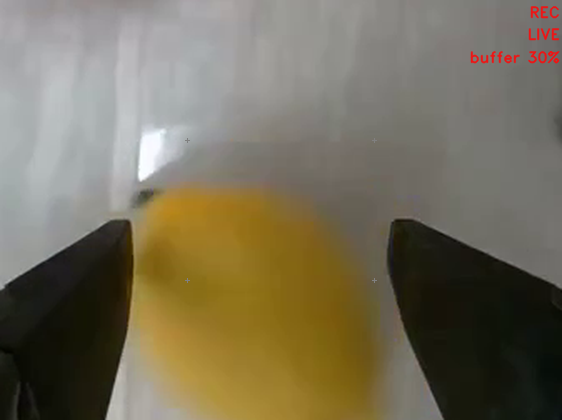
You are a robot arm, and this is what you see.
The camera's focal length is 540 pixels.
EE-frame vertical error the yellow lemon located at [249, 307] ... down 2.3 cm
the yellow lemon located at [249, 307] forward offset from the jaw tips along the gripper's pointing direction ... 1.2 cm
